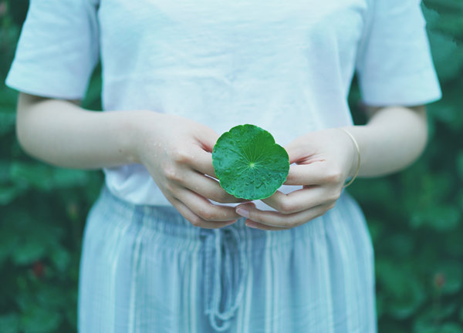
How far does the gold bangle bracelet @ (358,158) extend at its longest (cm)? Round it.
6
What depth would a depth sensor at the camera report for the gold bangle bracelet @ (358,158) (cm)? Round it.
67
